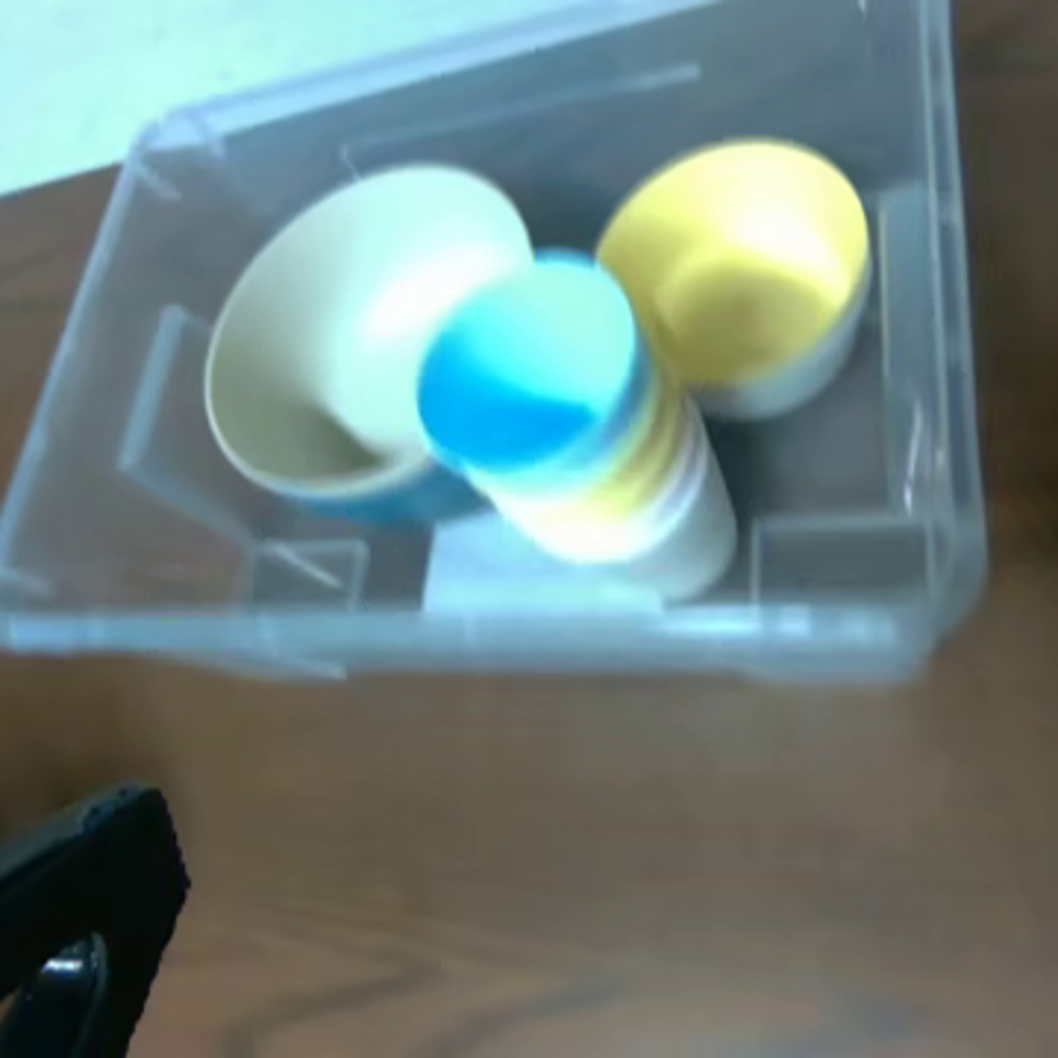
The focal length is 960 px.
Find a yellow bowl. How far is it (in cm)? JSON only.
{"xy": [736, 236], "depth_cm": 43.9}
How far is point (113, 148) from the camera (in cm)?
69.9
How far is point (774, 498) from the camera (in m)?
0.42
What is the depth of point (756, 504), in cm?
42.7
